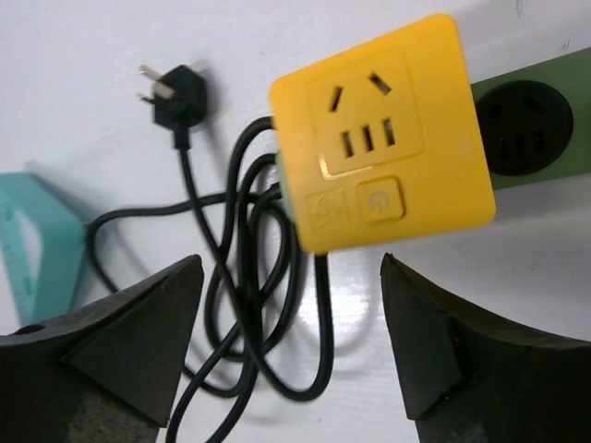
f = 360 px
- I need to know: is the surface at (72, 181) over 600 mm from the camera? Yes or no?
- no
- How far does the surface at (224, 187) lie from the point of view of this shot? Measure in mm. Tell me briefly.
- The surface at (224, 187) sits about 240 mm away.
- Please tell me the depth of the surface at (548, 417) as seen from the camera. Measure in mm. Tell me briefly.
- Roughly 51 mm.
